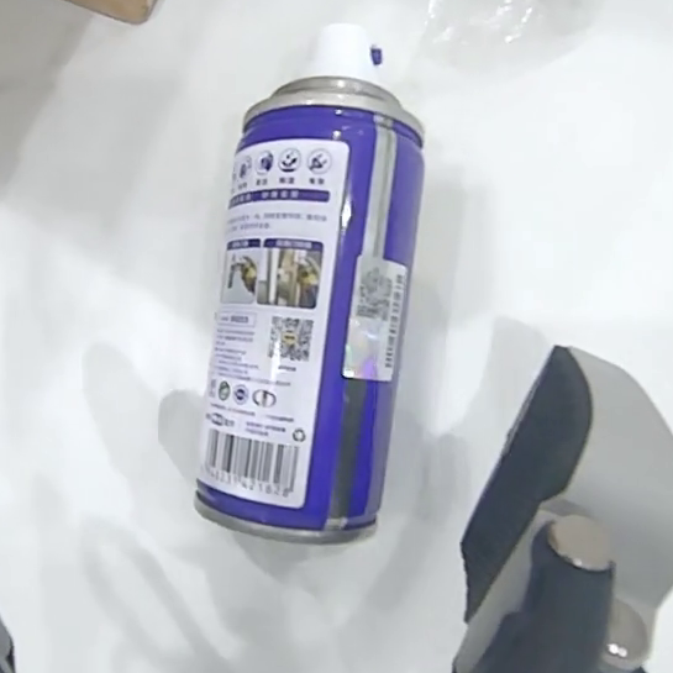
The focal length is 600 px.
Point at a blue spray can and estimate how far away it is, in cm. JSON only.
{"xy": [308, 322], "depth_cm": 13.0}
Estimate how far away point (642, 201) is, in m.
0.147
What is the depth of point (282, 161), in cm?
13.1
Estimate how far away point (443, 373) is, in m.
0.160
